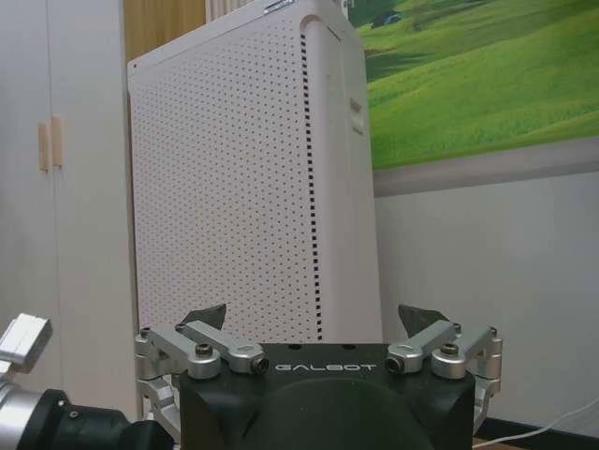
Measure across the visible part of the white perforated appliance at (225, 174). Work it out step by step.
Physical size ~ 59.0 cm
Edge pixels: (134, 179), (371, 168)
Apparent size = sqrt((371 - 134)**2 + (179 - 168)**2) = 237 px
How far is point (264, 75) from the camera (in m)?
0.719
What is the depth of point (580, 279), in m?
0.879
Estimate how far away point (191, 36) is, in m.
0.823
